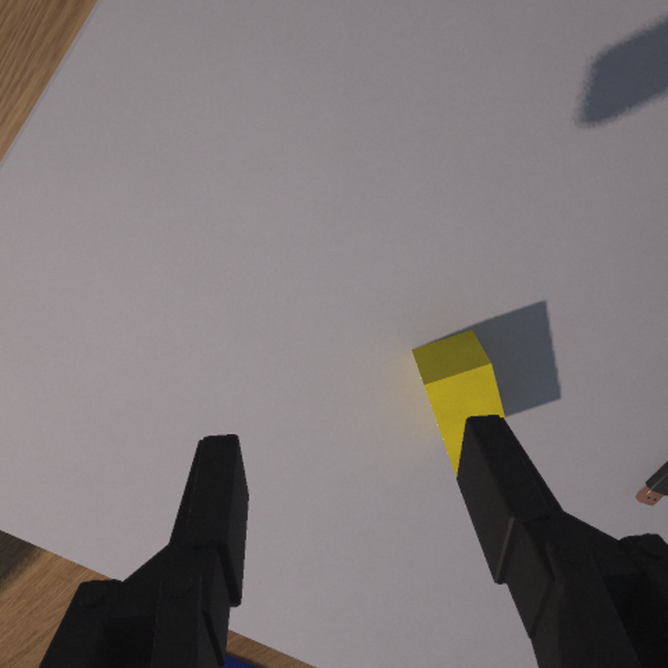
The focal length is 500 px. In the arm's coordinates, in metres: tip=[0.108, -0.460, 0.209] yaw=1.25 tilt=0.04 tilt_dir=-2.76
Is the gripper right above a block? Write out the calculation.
Block: pixel (458, 386)
Going straight down, the gripper lands at: (329, 266)
Gap right in the image ≈ 0.058 m
Gap up in the image ≈ -0.050 m
Image right, in the arm's axes = (cos(yaw), sin(yaw)) = (cos(1.25), sin(1.25)) = (0.315, 0.949)
Image up, in the arm's axes = (-sin(yaw), cos(yaw)) = (-0.949, 0.315)
Move = gap right · image right + gap up · image up = 0.058 · (0.315, 0.949) + (-0.050) · (-0.949, 0.315) = (0.066, 0.039) m
New position = tip + move = (0.108, -0.460) + (0.066, 0.039) = (0.174, -0.421) m
Distance to move = √(0.066² + 0.039²) = 0.077 m
Lined up (within 0.02 m)? 0.077 ≥ 0.02, so no
